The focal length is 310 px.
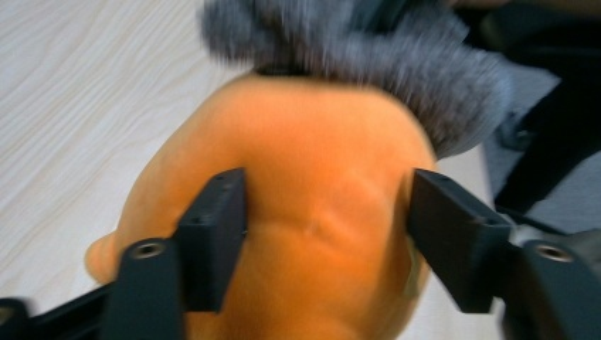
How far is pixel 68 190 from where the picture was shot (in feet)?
0.604

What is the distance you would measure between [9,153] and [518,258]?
0.871ft

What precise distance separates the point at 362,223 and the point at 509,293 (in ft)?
0.127

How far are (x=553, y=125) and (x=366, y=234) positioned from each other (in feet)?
1.063

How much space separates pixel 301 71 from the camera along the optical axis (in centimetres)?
11.9

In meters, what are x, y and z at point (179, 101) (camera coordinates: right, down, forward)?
(-0.093, -0.053, 0.237)

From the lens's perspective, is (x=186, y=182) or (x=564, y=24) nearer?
(x=186, y=182)

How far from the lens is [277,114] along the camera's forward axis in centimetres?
11.5

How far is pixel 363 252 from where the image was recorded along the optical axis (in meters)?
0.091

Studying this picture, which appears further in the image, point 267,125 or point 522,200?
point 522,200

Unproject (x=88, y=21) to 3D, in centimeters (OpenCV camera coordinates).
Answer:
(-19.5, -13.6, 28.0)

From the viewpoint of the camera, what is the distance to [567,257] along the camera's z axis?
62 mm

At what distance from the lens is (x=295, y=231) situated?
91 mm

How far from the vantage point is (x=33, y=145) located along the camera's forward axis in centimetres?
19.9

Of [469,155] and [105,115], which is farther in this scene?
[469,155]

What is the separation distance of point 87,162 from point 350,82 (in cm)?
17.7

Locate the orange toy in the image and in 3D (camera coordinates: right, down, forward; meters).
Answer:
(312, 184), at (0.004, 0.004, 0.092)

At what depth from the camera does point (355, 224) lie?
0.091 meters
